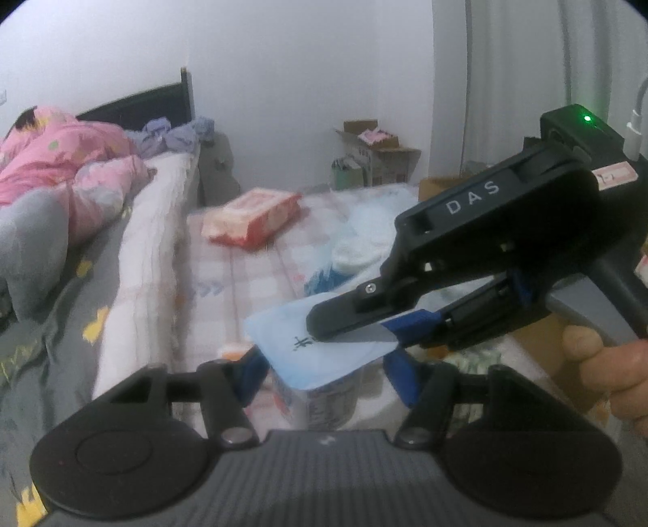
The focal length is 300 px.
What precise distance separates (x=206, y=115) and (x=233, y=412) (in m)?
2.04

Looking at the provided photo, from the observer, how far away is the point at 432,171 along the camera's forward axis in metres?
1.74

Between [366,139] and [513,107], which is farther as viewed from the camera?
[366,139]

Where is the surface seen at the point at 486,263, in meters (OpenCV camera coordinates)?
(0.058, -0.004, 0.101)

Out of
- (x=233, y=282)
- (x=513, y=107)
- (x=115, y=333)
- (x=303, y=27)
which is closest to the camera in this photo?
(x=115, y=333)

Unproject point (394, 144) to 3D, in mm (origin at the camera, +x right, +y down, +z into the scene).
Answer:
(426, -840, 1798)

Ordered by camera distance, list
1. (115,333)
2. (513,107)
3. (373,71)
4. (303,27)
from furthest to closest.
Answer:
(373,71)
(303,27)
(513,107)
(115,333)

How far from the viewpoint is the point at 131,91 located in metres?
1.35

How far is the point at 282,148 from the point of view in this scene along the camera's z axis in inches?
76.12

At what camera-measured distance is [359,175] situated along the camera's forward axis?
1.89 metres

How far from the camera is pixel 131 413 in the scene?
58 millimetres

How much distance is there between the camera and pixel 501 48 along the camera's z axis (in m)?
1.13

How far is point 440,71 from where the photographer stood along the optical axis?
137.9cm

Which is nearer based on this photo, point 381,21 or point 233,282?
point 233,282

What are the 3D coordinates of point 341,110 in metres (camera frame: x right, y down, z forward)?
(0.091, -1.168, 1.920)

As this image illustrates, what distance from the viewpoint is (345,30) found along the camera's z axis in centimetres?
156.0

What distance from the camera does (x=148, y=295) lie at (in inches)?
12.09

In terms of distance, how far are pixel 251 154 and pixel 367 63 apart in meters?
1.07

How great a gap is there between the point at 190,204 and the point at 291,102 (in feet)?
4.77

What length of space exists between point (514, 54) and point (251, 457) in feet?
6.29

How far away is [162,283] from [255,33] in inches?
75.07

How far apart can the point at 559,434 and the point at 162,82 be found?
215.0 centimetres

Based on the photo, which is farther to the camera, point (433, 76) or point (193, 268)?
point (433, 76)
